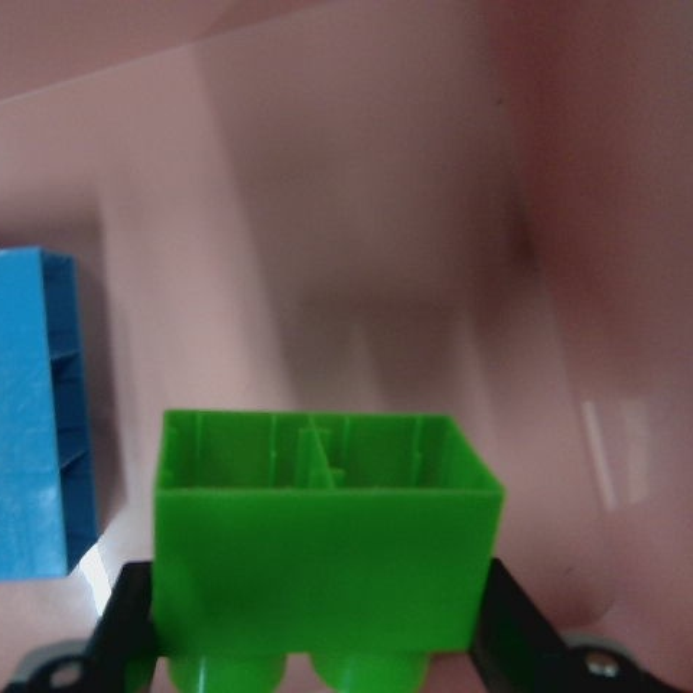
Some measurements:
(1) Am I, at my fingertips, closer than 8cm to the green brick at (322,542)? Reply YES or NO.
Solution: YES
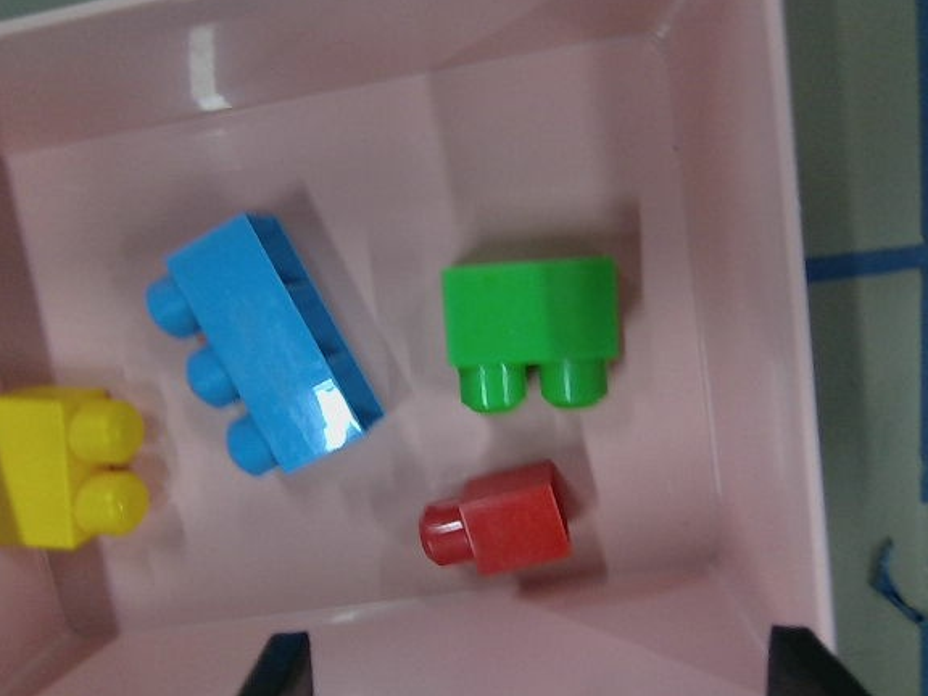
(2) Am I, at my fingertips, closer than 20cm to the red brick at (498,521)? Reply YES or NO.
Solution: YES
